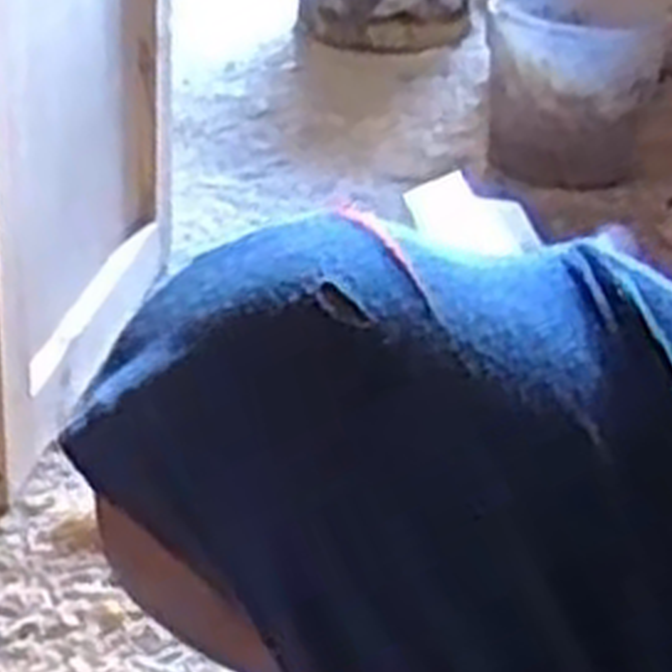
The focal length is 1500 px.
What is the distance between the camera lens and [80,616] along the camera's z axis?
37.02 inches

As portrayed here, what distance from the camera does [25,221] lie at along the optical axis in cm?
119.4

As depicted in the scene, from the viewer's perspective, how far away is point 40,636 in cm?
91.9

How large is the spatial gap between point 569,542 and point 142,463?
0.117 metres

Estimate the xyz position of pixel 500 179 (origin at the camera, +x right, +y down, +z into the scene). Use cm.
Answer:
(18.7, -17.8, 177.2)

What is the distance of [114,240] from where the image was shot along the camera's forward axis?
1.345 meters

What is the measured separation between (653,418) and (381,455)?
0.243 ft

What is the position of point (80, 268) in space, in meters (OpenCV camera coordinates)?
(-0.223, -0.059, 1.300)

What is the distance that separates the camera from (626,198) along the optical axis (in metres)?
1.777

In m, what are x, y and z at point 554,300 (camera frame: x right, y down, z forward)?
(0.057, -0.009, 0.404)

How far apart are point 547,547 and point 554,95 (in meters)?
1.432

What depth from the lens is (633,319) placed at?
0.417 metres

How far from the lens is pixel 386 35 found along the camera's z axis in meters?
2.277

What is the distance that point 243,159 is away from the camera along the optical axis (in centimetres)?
181.4

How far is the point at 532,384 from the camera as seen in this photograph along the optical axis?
382 mm

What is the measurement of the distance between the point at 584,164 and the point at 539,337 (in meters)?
1.438
